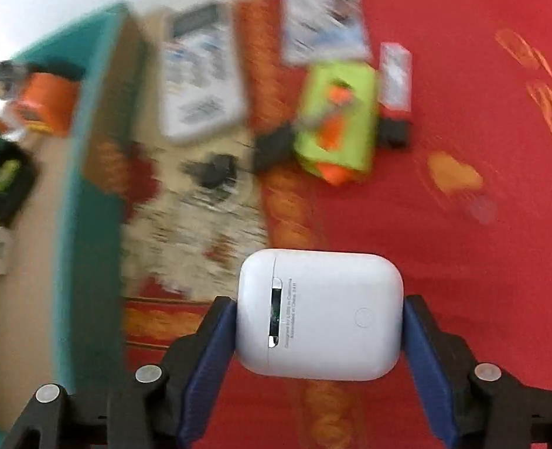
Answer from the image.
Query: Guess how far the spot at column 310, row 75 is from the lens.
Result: 22.8 cm
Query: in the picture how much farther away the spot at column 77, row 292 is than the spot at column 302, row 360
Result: 5.2 cm
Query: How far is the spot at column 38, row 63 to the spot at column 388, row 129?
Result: 30.5 cm
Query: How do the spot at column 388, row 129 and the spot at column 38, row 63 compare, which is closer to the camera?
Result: The spot at column 388, row 129
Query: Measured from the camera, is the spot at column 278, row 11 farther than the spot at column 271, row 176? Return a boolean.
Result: True
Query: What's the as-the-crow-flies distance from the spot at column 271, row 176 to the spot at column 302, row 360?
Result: 12.3 cm
